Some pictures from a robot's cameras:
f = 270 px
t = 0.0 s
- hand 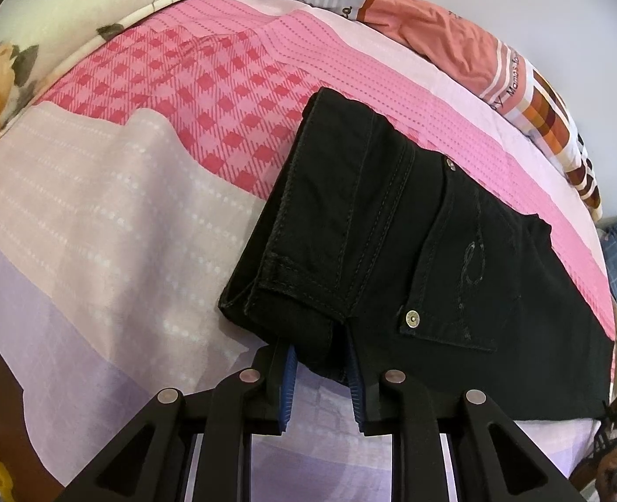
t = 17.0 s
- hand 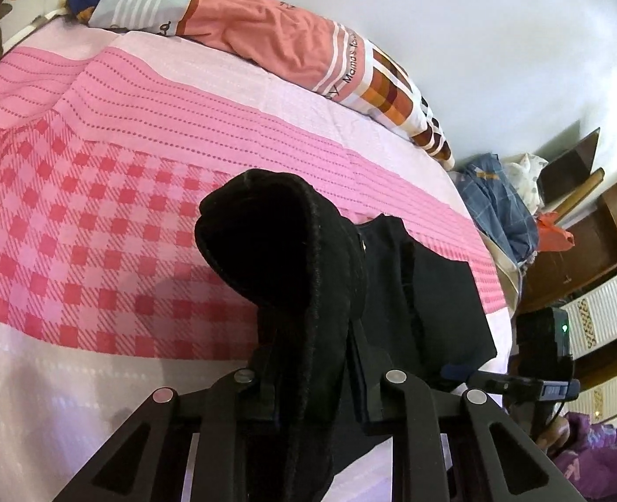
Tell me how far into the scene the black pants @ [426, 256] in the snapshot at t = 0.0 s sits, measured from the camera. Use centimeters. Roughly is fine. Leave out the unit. 15
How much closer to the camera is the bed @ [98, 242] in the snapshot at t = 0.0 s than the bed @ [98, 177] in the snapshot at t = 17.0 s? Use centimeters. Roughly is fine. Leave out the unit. 6
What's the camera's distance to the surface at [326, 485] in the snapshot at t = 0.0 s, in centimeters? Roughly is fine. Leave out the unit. 10
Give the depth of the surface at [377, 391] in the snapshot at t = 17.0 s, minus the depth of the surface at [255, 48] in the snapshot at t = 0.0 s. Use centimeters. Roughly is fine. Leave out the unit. -14
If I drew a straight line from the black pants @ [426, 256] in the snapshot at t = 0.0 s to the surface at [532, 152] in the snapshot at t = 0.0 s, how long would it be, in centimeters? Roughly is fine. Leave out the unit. 50
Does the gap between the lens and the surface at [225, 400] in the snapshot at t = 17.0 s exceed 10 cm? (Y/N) N
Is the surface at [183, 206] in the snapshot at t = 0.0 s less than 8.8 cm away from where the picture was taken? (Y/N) N
